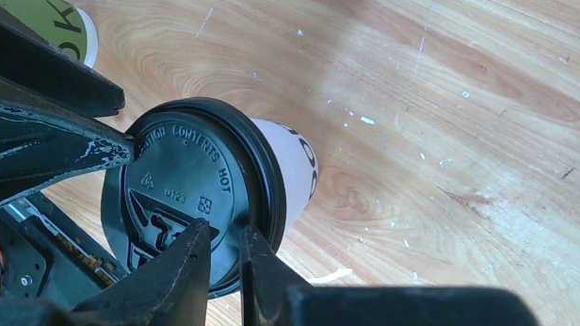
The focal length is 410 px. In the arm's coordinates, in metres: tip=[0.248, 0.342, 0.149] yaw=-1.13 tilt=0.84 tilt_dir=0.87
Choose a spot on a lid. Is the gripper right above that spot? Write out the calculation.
Lid: at (203, 174)
Where the gripper would land: (317, 182)
Error right in the image: about -0.014 m
Error up in the image: about 0.018 m
Image right, in the arm's axes = (cos(yaw), sin(yaw)) = (cos(-1.13), sin(-1.13)) = (0.427, -0.904)
Image up, in the arm's axes = (-sin(yaw), cos(yaw)) = (0.904, 0.427)
Move = error right * image right + error up * image up = -0.014 * (0.427, -0.904) + 0.018 * (0.904, 0.427) = (0.010, 0.020) m
New position = tip + move = (0.248, 0.342) + (0.010, 0.020) = (0.258, 0.362) m
Length of the move = sqrt(0.010^2 + 0.020^2) = 0.022 m
Lined up (within 0.02 m)? 0.022 >= 0.02, so no
